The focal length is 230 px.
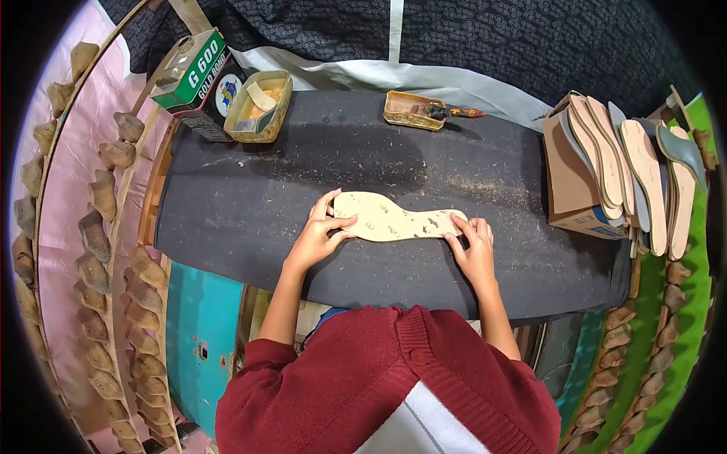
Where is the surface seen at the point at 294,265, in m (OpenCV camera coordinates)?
(-0.119, 0.066, 0.354)

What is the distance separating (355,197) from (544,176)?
46.2cm

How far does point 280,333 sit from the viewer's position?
345 millimetres

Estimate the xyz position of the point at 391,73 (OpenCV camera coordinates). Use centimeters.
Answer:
(6.6, -45.5, 59.7)

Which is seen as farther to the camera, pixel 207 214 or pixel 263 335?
pixel 207 214

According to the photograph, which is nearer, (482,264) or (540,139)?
(482,264)

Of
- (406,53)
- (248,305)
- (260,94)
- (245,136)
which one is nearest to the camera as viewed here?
(245,136)

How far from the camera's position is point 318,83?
772 millimetres

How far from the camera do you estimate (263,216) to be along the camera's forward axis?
1.413ft

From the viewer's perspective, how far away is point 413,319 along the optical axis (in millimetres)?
279

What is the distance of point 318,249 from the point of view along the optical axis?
36.3 cm

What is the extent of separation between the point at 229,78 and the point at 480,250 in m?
0.603

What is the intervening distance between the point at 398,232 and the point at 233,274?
34.3 cm

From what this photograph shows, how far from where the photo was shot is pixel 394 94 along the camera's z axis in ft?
1.448

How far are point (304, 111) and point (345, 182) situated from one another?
0.200 metres

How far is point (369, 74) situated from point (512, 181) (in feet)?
1.653

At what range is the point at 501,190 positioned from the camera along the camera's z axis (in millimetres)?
467

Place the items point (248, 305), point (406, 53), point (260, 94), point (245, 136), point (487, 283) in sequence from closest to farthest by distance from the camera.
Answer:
point (487, 283) → point (245, 136) → point (260, 94) → point (406, 53) → point (248, 305)

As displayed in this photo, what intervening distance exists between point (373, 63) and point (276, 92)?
0.294 meters

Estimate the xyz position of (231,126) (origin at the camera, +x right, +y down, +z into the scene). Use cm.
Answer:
(-30.4, -21.8, 41.7)

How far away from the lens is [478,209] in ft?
1.396

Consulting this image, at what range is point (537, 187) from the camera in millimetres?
462

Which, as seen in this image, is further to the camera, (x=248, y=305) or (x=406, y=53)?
(x=248, y=305)
